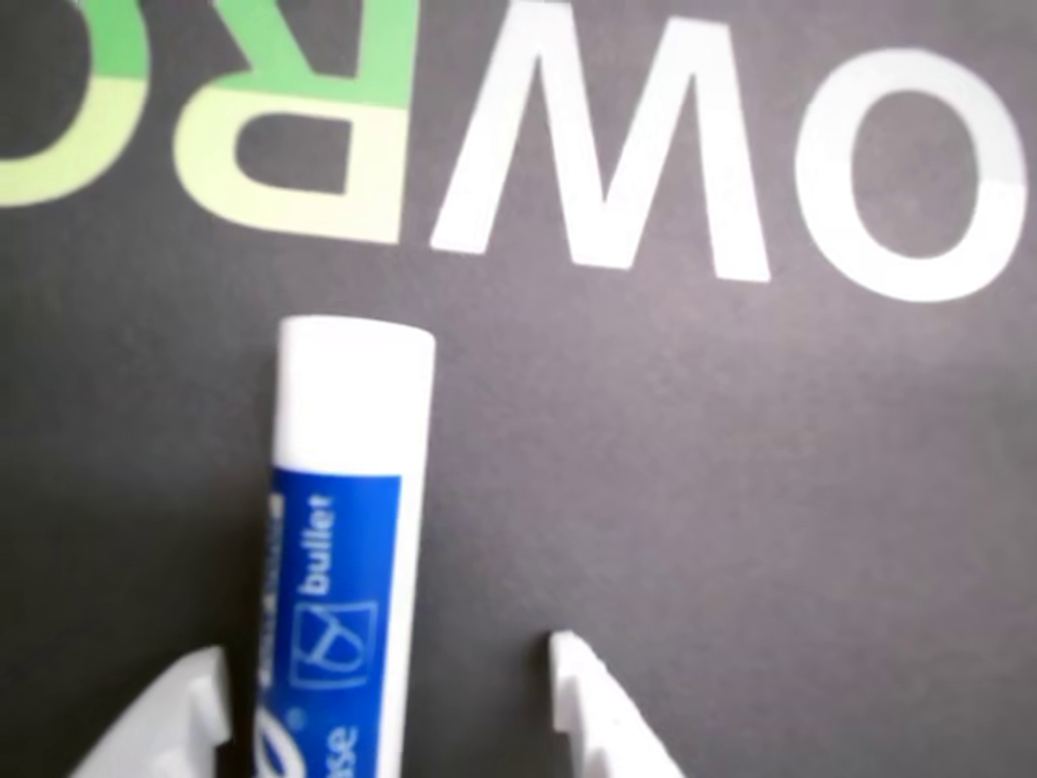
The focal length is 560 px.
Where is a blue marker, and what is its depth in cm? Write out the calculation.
Position in the image: (344, 535)
Edge pixels: (268, 545), (417, 555)
Size in pixels = sqrt((417 - 268)**2 + (555 - 545)**2) = 149 px
True size ~ 1.7 cm
Depth = focal length * true size / size in pixels = 560 * 1.7 / 149 = 6.4 cm
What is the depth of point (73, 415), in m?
0.081
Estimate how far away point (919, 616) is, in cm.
8.8
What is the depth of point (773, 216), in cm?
8.7
